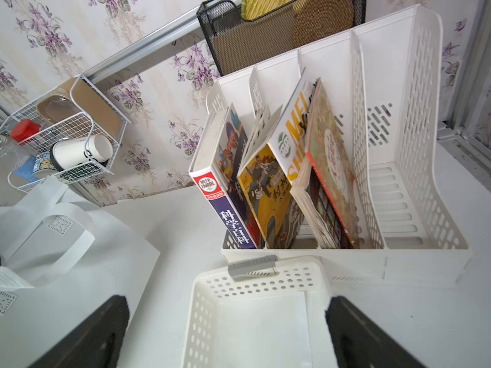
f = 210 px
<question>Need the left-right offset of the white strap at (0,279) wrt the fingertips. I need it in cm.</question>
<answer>left: 27.1 cm</answer>
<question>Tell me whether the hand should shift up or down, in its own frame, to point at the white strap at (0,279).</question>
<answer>down</answer>
